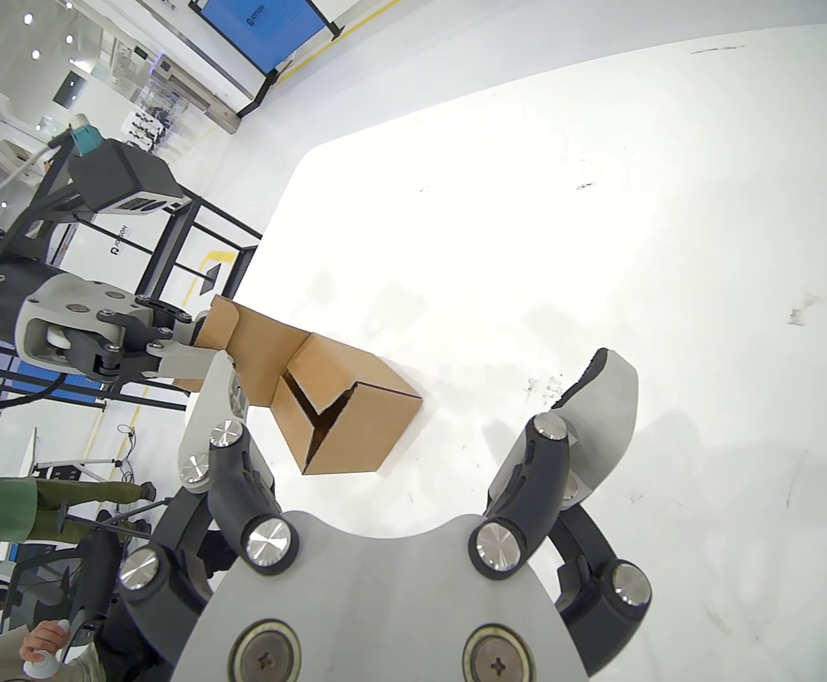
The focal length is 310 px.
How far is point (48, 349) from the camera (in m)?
0.171
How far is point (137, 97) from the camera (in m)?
3.404
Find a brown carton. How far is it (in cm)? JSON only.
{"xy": [340, 408], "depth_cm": 22.9}
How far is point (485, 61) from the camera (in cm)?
148.9
